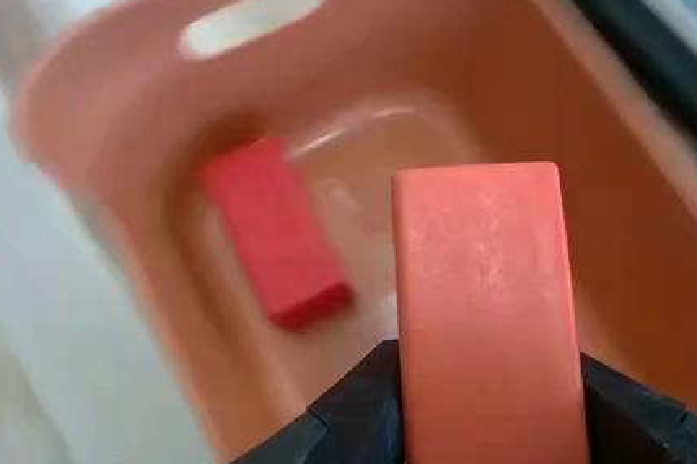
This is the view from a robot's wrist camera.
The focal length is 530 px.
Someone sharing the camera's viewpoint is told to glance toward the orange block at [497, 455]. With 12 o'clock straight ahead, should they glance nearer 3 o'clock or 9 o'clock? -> 3 o'clock
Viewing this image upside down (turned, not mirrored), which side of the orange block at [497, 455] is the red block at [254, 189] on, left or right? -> Right
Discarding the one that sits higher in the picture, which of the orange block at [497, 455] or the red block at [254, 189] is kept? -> The orange block
